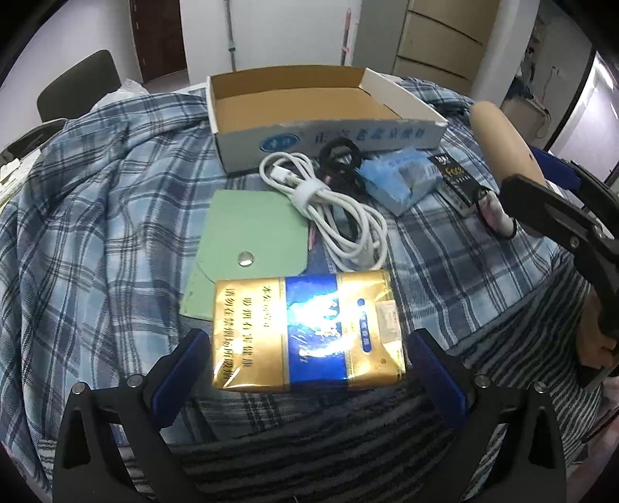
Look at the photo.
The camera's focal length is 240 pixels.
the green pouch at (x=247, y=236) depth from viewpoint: 15 cm
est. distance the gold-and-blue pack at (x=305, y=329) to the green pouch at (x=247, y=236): 7 cm
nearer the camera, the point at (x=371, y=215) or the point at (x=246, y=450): the point at (x=246, y=450)
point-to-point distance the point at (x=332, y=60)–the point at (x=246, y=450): 159 cm
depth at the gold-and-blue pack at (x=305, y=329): 10 cm
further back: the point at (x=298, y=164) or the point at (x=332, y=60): the point at (x=332, y=60)
